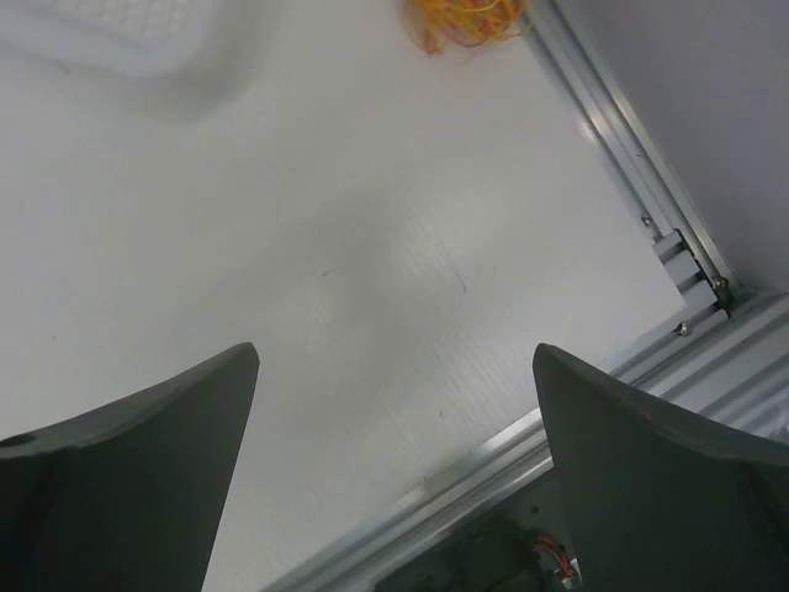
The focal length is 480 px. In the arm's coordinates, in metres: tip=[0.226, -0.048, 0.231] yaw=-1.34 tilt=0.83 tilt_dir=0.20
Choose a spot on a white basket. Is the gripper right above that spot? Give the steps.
White basket: at (51, 30)
Going straight down, the gripper lands at: (387, 308)
Gap right in the image ≈ -0.180 m
Gap up in the image ≈ 0.158 m
Image right, in the arm's axes = (cos(yaw), sin(yaw)) = (cos(-1.34), sin(-1.34)) = (0.229, -0.973)
Image up, in the arm's axes = (-sin(yaw), cos(yaw)) = (0.973, 0.229)
Move = gap right × image right + gap up × image up = -0.180 × (0.229, -0.973) + 0.158 × (0.973, 0.229) = (0.113, 0.211) m
Goal = tip + move = (0.226, -0.048) + (0.113, 0.211) = (0.339, 0.163) m
Distance to move = √(0.113² + 0.211²) = 0.239 m
Lined up (within 0.02 m)? 0.239 ≥ 0.02, so no
